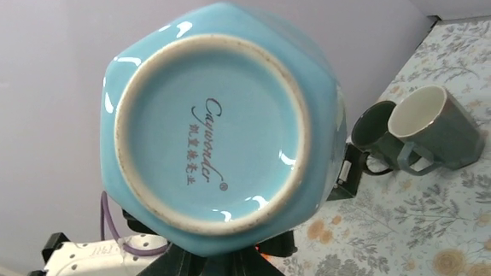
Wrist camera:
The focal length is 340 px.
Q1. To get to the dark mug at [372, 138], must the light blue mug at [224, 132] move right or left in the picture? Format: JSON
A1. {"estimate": "right"}

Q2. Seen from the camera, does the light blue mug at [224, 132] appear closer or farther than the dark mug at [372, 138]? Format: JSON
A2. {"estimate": "closer"}

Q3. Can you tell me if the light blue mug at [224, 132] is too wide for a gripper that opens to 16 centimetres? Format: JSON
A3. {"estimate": false}

